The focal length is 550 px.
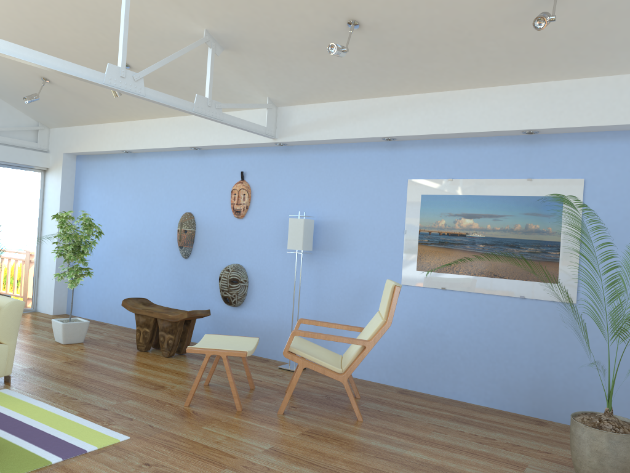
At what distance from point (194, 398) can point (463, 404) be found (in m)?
2.15

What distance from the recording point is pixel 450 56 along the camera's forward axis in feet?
13.4

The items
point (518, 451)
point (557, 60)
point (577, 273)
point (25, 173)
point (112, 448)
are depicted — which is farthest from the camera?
point (25, 173)

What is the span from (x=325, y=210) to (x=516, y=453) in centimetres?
274

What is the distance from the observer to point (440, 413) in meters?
4.17

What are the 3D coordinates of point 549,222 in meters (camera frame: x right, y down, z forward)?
(1.81, -0.11, 4.21)

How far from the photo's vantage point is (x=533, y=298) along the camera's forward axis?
14.0ft

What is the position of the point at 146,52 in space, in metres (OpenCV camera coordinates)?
(-1.59, -1.73, 5.12)

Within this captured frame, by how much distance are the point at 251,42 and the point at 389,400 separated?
3164 millimetres

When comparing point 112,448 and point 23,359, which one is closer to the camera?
point 112,448

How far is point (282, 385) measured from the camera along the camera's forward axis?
4674 mm

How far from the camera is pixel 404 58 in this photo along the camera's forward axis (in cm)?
425

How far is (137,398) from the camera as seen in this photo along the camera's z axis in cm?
407

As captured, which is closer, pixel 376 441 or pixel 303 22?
pixel 376 441

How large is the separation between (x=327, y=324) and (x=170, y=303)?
106 inches

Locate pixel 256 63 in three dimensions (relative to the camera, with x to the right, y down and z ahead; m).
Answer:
(-0.52, -1.53, 4.84)

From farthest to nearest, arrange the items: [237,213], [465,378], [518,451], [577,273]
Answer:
[237,213] → [465,378] → [577,273] → [518,451]

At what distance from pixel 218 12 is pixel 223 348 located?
2.62m

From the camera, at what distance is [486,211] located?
4.47m

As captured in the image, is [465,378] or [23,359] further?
[23,359]

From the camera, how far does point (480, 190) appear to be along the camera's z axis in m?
4.51

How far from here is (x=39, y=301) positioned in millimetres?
7574

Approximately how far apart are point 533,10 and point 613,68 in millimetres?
774
